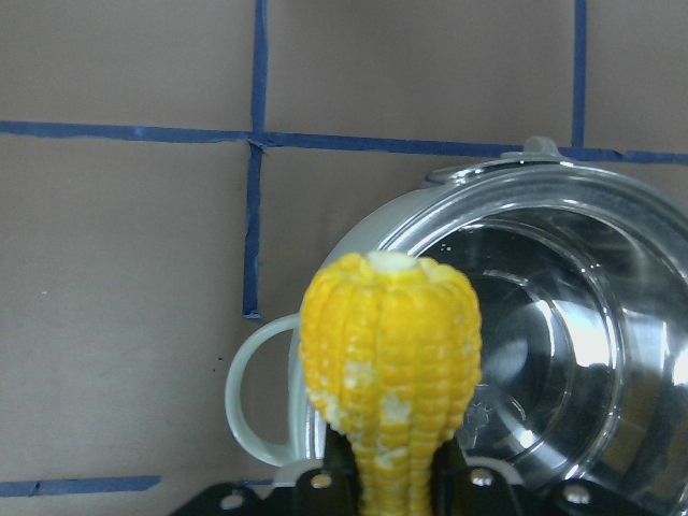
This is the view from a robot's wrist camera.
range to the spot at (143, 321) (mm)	323
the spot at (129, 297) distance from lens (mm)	321
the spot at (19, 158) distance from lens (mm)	311
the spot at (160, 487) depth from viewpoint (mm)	326
